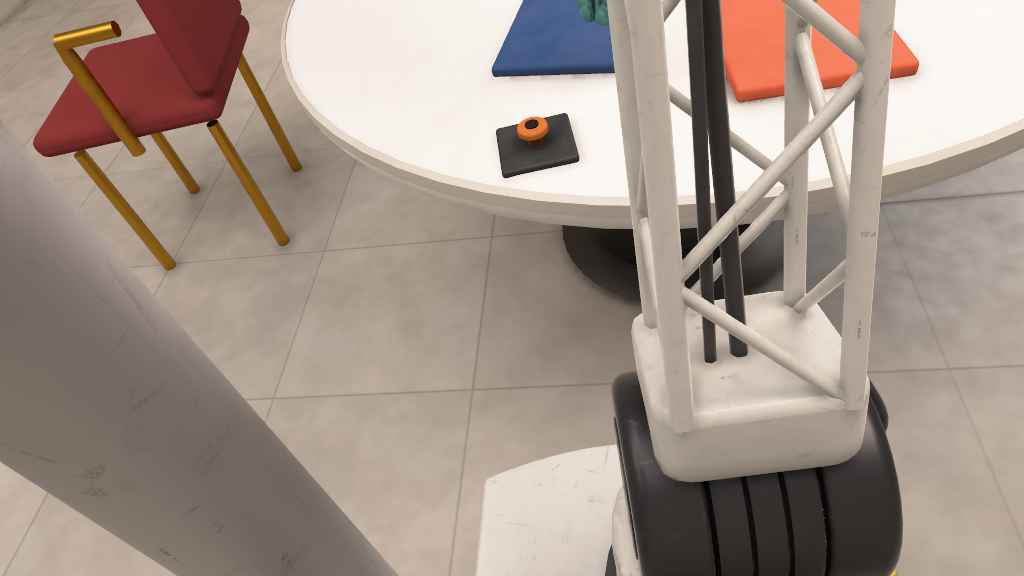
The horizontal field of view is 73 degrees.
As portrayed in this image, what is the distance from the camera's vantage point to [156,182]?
7.910ft

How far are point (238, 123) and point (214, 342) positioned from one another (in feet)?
3.559

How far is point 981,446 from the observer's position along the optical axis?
4.218 ft

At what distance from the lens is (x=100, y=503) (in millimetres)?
177

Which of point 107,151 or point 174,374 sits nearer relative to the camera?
point 174,374

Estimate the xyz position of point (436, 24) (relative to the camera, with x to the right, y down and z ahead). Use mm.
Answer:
(-130, -452, 1180)

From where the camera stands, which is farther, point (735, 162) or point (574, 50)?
point (574, 50)

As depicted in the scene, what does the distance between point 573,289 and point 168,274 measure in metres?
1.233

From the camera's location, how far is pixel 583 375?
1.553 meters

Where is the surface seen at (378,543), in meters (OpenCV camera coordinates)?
(-0.268, 0.512, 1.379)

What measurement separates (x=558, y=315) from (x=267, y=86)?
173.4cm

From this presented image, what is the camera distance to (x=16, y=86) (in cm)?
316.9

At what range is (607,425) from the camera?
4.785 feet

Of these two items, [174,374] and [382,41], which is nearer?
[174,374]

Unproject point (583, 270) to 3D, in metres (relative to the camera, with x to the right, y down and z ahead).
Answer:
(0.181, -0.044, 1.740)

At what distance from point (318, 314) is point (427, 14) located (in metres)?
0.911

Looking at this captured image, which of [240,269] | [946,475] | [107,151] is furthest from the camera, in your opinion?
[107,151]

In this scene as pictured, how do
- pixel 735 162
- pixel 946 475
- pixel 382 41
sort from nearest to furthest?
pixel 735 162, pixel 382 41, pixel 946 475

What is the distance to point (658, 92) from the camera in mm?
260

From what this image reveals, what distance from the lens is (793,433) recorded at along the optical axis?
13.63 inches

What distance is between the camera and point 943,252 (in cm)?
159.3

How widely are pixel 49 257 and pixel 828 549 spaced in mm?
394

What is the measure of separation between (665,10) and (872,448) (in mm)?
254
